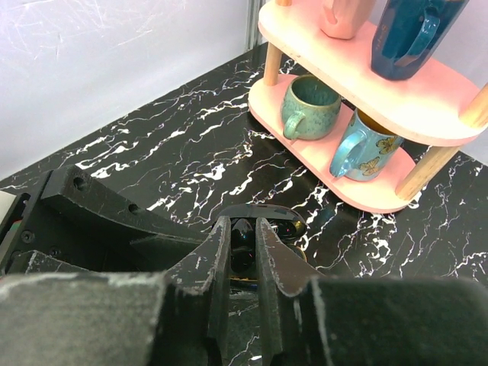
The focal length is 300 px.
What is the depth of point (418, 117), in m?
0.370
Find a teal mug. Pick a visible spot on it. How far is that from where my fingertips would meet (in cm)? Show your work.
Where the fingertips would meet: pixel (243, 225), depth: about 14.9 cm
Teal mug: pixel (310, 107), depth: about 49.0 cm
Ahead = object depth - fingertip depth = 49.0 - 14.9 = 34.1 cm
Right of the fingertips: about 10.6 cm
Down from the fingertips: about -14.9 cm
Distance = sqrt(ahead^2 + right^2 + down^2) = sqrt(34.1^2 + 10.6^2 + (-14.9)^2) = 38.7 cm
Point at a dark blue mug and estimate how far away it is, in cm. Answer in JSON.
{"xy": [412, 28], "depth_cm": 33.6}
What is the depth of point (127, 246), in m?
0.171
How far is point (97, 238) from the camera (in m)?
0.163
